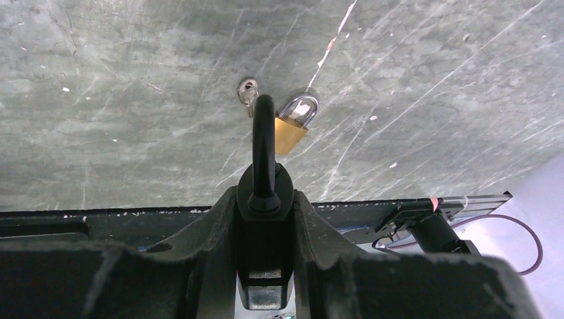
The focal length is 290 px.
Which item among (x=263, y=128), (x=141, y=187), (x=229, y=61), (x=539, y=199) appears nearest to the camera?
(x=263, y=128)

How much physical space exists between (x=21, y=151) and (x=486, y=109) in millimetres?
429

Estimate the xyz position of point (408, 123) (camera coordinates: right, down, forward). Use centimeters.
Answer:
(13.2, -3.9, 29.6)

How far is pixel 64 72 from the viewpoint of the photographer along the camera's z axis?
15.3cm

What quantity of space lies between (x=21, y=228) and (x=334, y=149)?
0.273 metres

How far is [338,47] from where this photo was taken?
0.198m

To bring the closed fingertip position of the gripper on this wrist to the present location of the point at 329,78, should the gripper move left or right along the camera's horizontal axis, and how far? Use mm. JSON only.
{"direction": "right", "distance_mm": 42}

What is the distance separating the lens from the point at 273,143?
10.2 centimetres

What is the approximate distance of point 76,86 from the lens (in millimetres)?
161

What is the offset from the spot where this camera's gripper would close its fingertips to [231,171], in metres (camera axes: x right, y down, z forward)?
(-0.039, -0.008, 0.111)

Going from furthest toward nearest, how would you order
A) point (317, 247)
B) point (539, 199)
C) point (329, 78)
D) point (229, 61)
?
point (539, 199) > point (329, 78) > point (229, 61) > point (317, 247)

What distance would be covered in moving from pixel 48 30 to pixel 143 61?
43mm

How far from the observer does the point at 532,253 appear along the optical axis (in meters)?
0.613

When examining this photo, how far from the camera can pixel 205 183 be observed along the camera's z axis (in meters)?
0.260

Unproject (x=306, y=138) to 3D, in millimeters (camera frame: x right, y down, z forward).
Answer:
(23, -20, 259)

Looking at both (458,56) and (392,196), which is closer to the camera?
(458,56)

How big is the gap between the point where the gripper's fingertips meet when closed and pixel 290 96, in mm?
96

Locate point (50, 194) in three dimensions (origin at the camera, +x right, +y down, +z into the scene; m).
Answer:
(-0.172, 0.025, 0.212)

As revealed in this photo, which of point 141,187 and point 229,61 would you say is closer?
point 229,61

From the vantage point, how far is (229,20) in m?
0.161

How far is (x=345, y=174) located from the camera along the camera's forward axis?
32.9 cm

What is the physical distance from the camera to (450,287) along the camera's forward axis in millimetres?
32

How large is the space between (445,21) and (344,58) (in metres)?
0.082

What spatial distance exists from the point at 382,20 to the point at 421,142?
18.3cm

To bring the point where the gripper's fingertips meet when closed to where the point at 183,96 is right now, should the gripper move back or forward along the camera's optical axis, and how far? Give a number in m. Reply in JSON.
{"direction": "forward", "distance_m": 0.037}

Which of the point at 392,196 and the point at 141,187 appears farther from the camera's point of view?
the point at 392,196

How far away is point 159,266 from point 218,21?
15.7cm
